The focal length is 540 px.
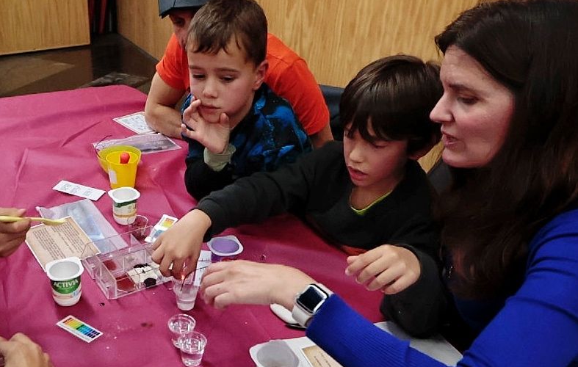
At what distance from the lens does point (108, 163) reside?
170cm

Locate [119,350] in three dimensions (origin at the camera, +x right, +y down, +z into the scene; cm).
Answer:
(-35, 35, 105)

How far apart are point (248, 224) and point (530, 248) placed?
2.52 ft

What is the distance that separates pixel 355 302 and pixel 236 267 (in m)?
0.40

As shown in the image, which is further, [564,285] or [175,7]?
[175,7]

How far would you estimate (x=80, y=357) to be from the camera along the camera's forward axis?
1.02 m

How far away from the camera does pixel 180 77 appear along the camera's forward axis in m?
2.28

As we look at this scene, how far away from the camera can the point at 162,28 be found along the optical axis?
5422mm

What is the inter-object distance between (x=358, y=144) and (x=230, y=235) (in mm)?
422

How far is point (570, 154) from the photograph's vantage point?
3.47ft

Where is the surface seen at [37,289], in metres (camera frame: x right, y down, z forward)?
(-0.60, 0.25, 1.19)

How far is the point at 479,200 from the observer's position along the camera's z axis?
115 cm

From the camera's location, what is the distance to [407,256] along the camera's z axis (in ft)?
4.07

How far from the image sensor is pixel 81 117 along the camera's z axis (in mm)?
2233

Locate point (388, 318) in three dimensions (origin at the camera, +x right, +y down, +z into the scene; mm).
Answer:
(218, 312, 1279)

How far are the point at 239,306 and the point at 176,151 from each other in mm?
943

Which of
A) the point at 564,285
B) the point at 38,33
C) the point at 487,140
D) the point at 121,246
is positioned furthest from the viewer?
the point at 38,33

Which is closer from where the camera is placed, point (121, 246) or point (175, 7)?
point (121, 246)

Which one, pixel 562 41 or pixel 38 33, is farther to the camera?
pixel 38 33

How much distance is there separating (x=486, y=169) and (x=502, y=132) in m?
0.12

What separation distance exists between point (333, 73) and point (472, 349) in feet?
8.29

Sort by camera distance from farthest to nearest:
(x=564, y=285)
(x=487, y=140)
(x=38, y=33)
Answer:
1. (x=38, y=33)
2. (x=487, y=140)
3. (x=564, y=285)

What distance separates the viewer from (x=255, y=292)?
1.02m
